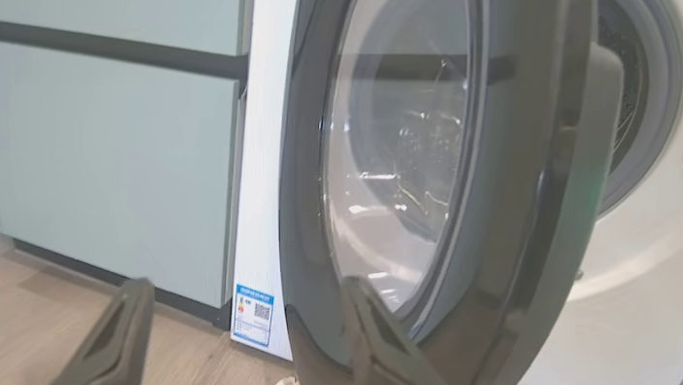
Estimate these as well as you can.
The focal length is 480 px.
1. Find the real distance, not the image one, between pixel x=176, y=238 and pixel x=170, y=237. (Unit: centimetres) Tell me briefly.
1.2 cm or so.
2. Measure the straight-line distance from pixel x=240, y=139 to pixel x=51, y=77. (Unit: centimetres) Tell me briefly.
About 33.7 cm.
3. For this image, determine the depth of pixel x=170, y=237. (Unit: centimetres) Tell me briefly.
About 76.5 cm from the camera.
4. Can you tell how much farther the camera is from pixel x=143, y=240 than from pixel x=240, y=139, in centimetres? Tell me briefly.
11.9 cm.
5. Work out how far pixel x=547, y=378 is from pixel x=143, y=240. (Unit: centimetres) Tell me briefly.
About 64.3 cm, straight-line.
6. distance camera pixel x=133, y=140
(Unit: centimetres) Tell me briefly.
It's roughly 71.2 cm from the lens.
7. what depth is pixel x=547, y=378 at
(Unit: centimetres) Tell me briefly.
66.2 cm.
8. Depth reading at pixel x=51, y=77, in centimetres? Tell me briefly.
71.0 cm, roughly.
